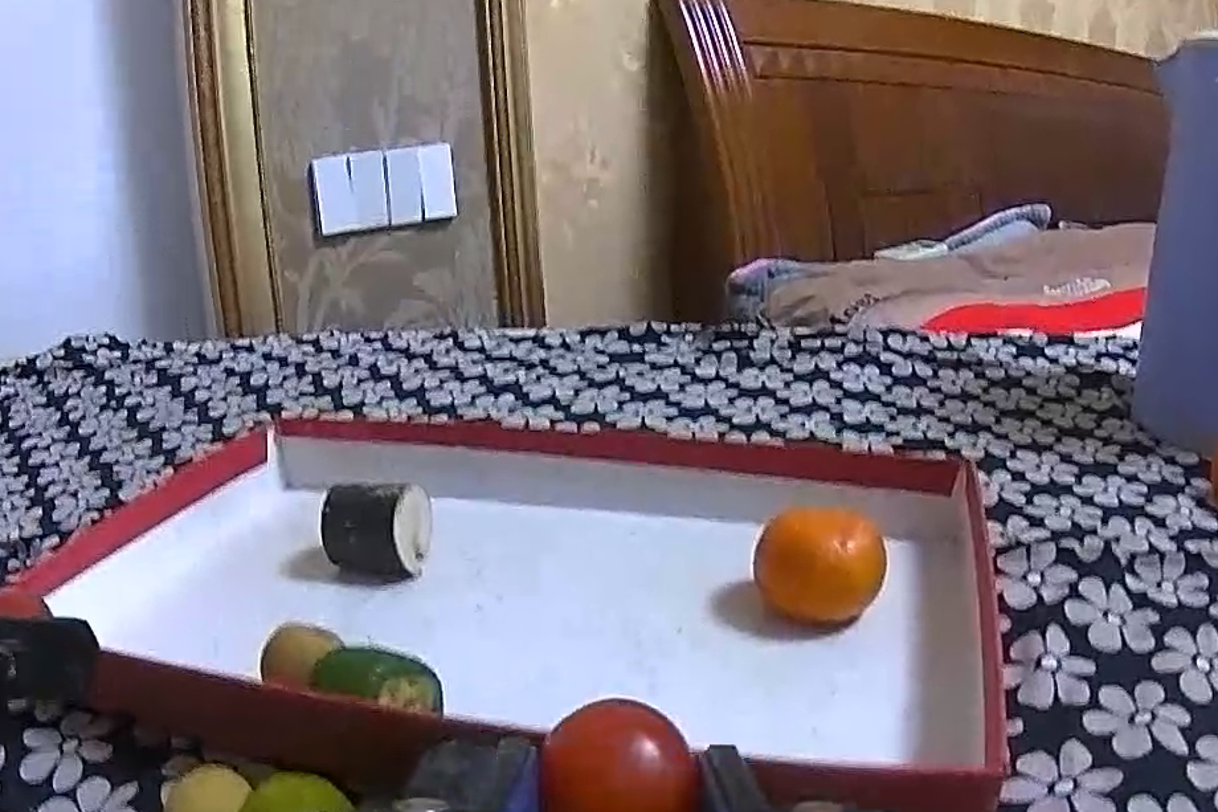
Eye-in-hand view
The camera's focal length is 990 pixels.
1. Tell me whether the yellow fruit seen at (301, 651) needs to go down or up in the image to reach the dark cylinder seen at (377, 527).
up
2. width of the dark cylinder seen at (377, 527) less than 0.7 in? Yes or no?
no
3. Determine whether the dark cylinder seen at (377, 527) must move left or right to become horizontally centred in the image.
right
